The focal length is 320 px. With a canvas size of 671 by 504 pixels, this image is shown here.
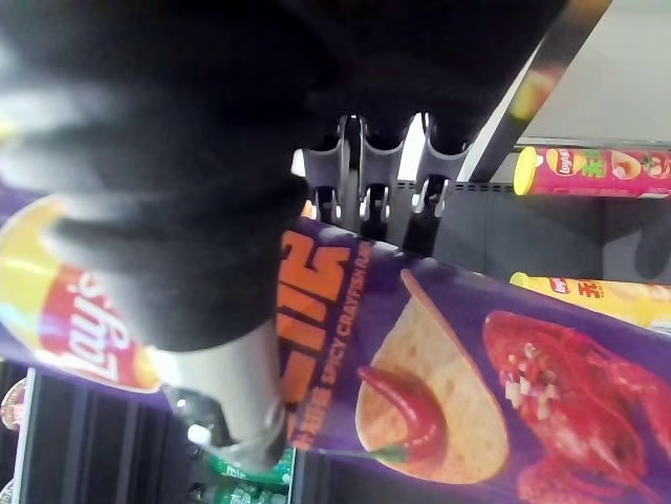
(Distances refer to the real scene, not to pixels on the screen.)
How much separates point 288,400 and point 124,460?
0.70 meters

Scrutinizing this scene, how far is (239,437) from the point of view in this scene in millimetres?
74

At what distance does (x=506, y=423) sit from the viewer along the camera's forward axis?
0.09 meters

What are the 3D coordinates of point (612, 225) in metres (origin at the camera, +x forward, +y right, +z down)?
(0.592, 0.538, -0.072)

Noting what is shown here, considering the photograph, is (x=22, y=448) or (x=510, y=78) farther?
(x=22, y=448)

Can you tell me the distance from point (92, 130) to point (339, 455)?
0.304 feet

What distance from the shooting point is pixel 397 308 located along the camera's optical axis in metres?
0.09

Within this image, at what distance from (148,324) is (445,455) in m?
0.08

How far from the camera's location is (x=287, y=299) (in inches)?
3.45

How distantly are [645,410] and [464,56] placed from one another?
0.339 ft

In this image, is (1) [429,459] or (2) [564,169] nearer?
(1) [429,459]

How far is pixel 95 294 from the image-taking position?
82 millimetres

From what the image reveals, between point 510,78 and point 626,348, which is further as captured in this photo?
point 626,348

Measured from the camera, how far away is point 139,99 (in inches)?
1.51

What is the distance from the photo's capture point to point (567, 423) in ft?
0.28

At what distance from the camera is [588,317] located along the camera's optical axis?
0.10 metres

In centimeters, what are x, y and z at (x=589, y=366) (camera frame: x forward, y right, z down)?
(8.8, 7.3, 2.9)

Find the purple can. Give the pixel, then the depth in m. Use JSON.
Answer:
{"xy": [472, 366], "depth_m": 0.088}
